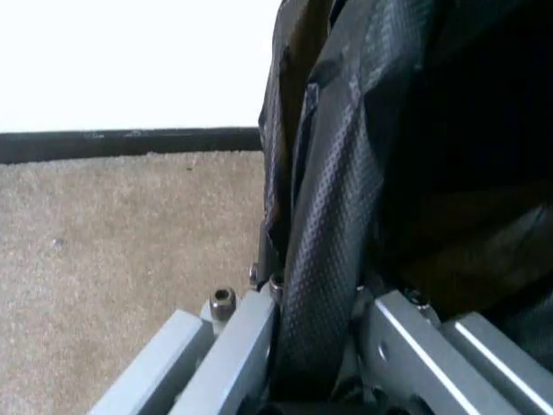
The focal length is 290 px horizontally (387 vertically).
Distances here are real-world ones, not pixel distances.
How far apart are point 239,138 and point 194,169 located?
0.332 feet

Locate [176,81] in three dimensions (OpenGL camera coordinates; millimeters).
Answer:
(-163, 153, -464)

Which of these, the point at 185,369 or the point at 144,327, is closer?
the point at 185,369

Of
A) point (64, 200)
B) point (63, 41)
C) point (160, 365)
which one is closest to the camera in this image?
point (160, 365)

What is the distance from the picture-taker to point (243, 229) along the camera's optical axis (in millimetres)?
561

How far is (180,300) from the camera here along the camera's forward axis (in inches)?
19.39

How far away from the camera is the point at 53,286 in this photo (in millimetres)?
458

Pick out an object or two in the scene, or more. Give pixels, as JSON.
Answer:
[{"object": "garbage bag", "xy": [346, 173]}]

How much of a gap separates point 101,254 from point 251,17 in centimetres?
38.3

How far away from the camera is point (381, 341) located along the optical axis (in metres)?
0.081

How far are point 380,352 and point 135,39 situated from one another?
44.2cm

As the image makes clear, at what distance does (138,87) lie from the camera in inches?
18.02

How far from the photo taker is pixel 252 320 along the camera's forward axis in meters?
0.080

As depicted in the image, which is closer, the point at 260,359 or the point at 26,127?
the point at 260,359

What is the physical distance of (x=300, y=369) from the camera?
79 mm

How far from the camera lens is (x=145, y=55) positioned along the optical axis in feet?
1.379

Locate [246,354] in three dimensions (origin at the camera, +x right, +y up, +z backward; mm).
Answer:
(-7, -27, -70)

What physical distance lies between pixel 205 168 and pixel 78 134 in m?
0.224
